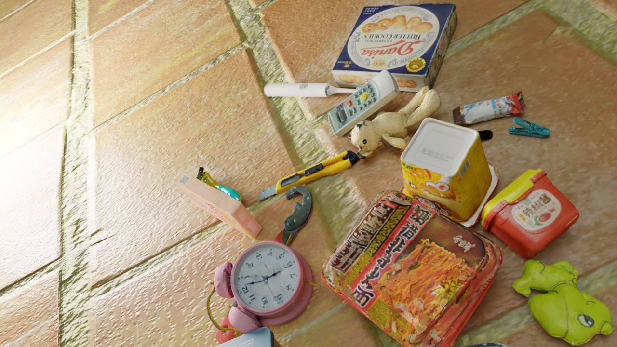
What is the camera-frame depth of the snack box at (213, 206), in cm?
74.4
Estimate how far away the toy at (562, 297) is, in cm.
50.7
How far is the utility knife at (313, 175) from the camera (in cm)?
74.9
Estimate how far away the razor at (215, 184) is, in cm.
79.8
